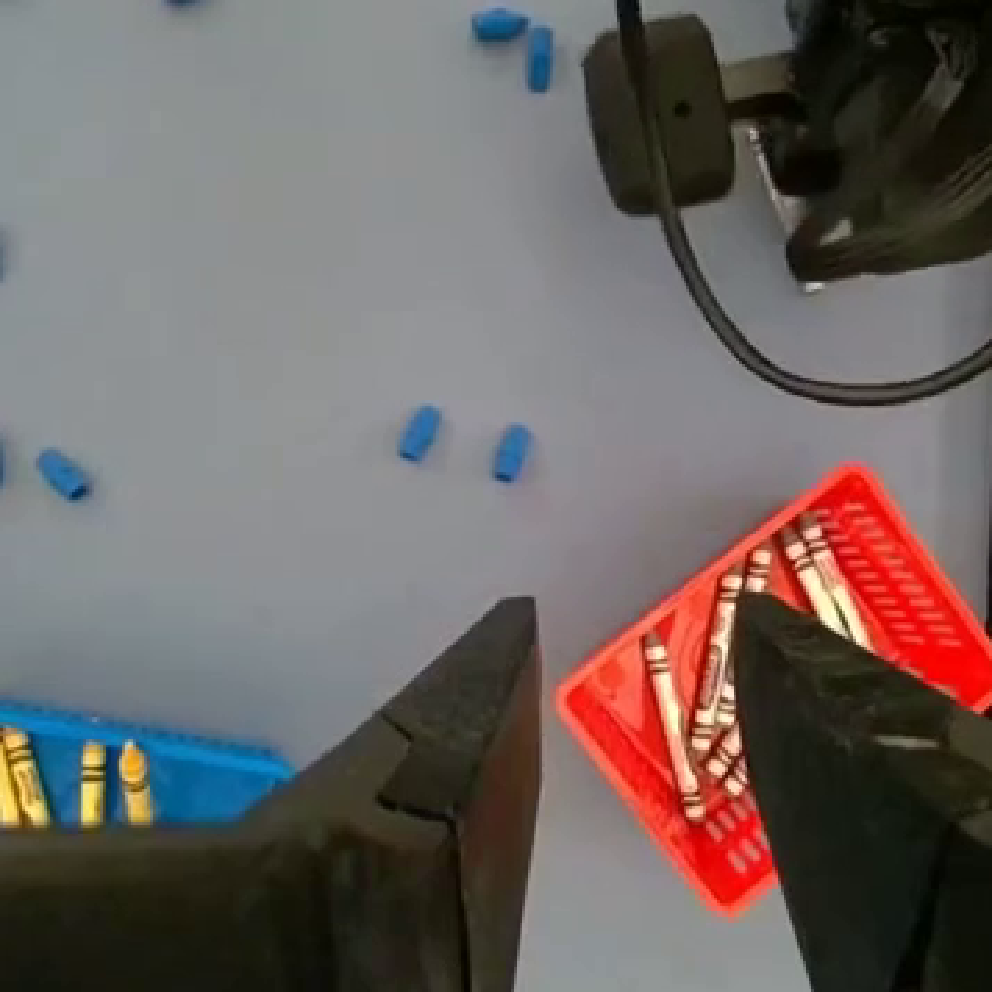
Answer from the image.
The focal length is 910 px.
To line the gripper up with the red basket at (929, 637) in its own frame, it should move 15.0 centimetres to the right and 13.6 centimetres down.
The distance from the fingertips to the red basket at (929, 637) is 31.6 centimetres.
